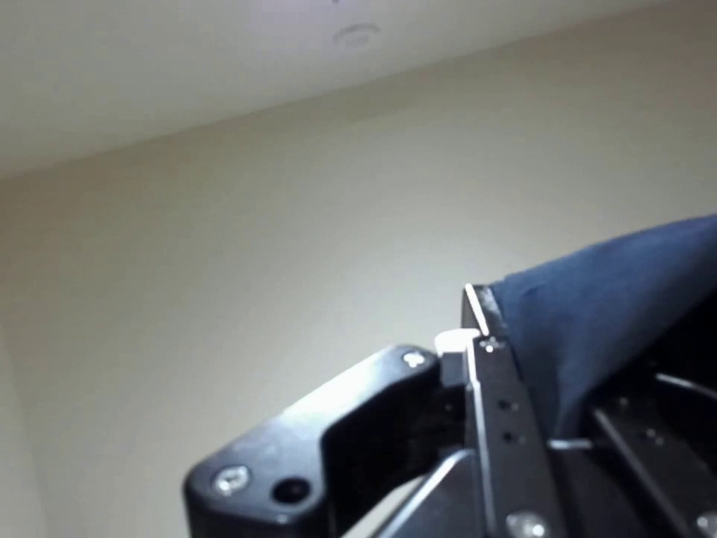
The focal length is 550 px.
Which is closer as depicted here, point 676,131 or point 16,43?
point 16,43

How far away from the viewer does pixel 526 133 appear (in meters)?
2.41

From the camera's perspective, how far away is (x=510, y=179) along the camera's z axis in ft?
7.92

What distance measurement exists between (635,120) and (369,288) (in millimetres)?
1406

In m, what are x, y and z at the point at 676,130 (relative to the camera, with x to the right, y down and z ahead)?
(1.410, -0.616, 2.341)

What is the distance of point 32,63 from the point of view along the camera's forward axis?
186.0cm

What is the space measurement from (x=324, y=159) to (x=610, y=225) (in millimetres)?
1312

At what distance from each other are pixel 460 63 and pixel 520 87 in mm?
291

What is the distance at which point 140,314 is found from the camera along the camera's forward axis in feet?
8.37

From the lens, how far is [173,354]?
8.287ft

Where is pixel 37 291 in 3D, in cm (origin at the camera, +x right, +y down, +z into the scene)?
(-145.6, 10.1, 261.1)

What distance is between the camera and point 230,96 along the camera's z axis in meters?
2.36

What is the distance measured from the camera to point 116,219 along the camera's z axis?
8.493 feet

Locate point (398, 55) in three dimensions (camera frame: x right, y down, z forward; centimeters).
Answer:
(17.1, -90.4, 231.6)

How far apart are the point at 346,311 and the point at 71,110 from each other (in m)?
1.35

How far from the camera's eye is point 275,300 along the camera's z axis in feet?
8.19

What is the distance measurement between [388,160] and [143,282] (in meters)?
1.24

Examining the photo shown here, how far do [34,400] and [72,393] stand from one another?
0.577 ft

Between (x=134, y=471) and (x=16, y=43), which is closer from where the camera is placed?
(x=16, y=43)

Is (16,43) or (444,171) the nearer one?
(16,43)

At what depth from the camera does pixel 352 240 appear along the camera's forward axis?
247.6 cm
